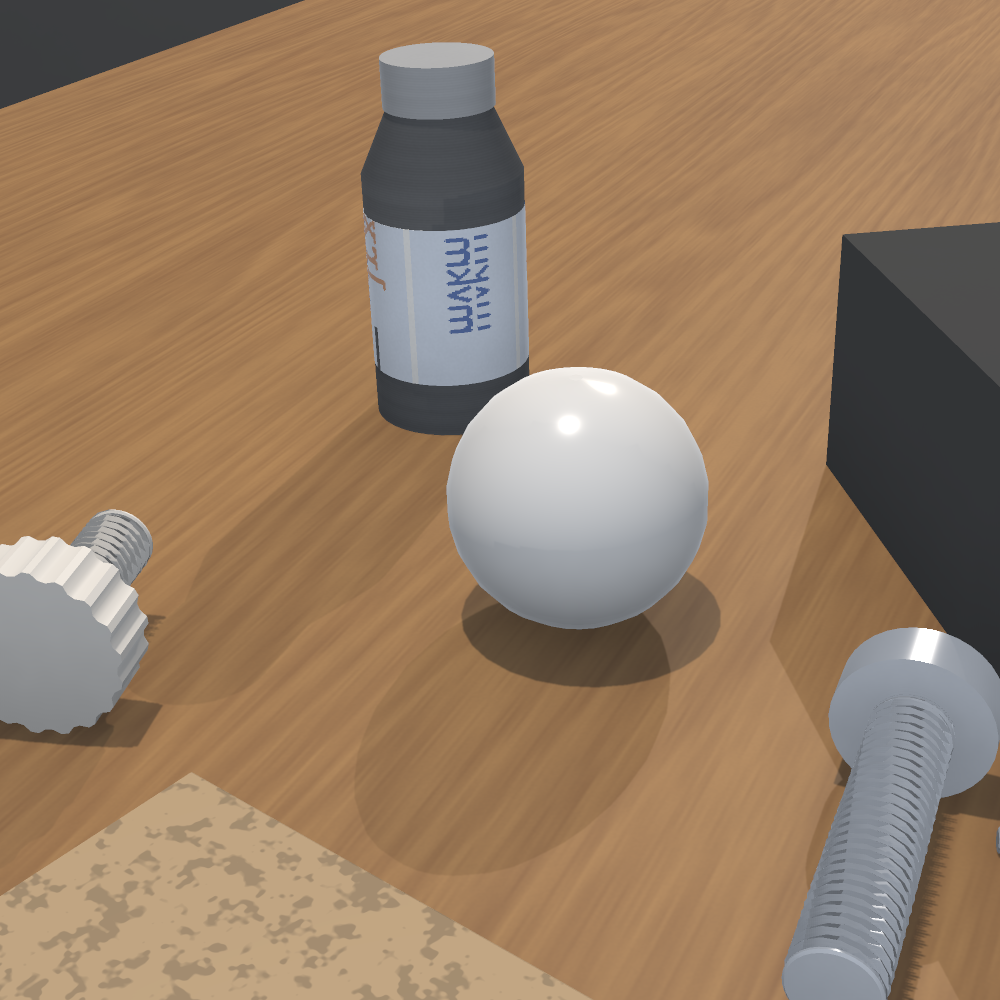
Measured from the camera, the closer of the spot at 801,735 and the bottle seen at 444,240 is the spot at 801,735.
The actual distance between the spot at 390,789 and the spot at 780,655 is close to 0.091 metres.
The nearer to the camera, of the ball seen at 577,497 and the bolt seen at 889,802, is the bolt.
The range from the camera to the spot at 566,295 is 0.533 metres.
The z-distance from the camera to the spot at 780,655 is 0.339 metres.
